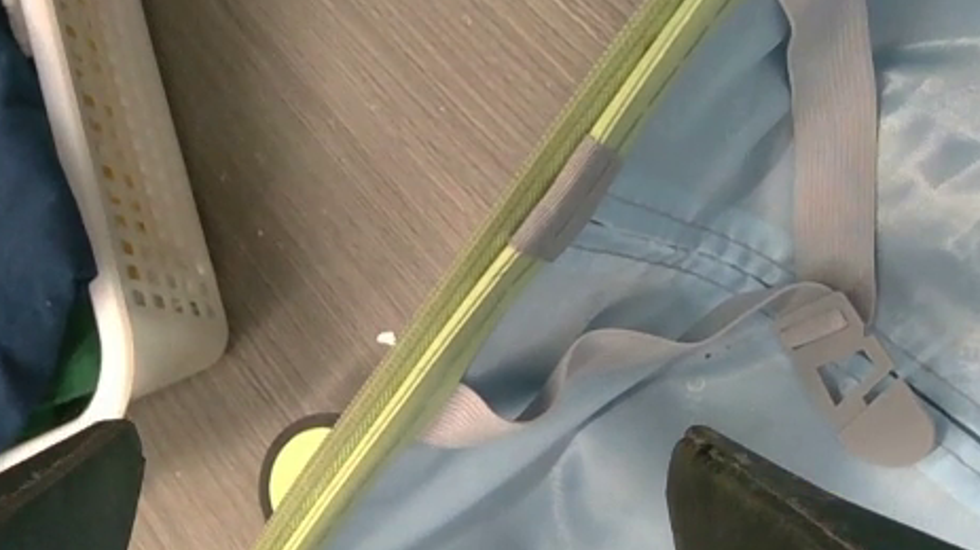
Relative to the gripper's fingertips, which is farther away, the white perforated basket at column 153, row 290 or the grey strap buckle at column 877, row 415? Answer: the white perforated basket
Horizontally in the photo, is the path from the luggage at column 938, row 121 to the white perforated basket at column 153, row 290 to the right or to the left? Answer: left
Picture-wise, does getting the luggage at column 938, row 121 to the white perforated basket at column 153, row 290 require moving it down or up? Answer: down
